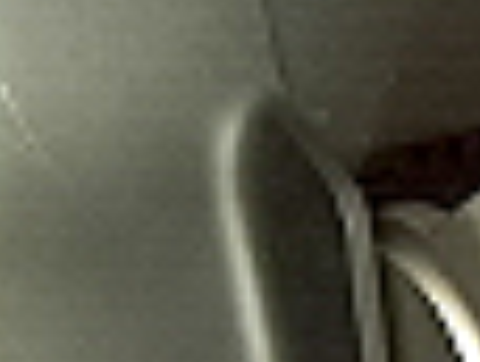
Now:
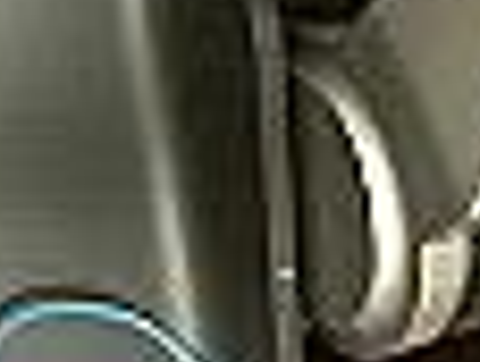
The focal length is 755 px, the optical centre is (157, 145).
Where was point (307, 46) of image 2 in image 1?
[390, 227]
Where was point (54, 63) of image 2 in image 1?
[155, 251]
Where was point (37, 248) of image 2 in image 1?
out of view
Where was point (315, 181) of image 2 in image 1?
[411, 359]
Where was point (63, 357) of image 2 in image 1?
out of view
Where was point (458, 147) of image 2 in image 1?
out of view
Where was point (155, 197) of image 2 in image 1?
out of view
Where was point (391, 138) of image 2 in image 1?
out of view
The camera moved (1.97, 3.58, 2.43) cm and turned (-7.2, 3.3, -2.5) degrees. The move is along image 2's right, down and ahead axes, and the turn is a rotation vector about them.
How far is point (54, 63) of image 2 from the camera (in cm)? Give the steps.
Same point in image 1: (155, 251)
Lens distortion: small
Without the rotation = (155, 251) rotated by (7.2, -3.3, 2.5) degrees = (109, 154)
Shift in y = 154 - 63 = 91 px
Pixels from centre = 154 - 145 = 9 px
Depth = (focal length × move down - pixels from centre × move ahead) / shift = (755 × 3.58 - 9 × 2.43) / 91 = (2702.9 - 21.87) / 91 = 2681.03 / 91 = 29.5 cm
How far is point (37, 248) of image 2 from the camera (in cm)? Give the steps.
Same point in image 1: out of view, so can't triangulate
Estimated depth ≈ 29.2 cm
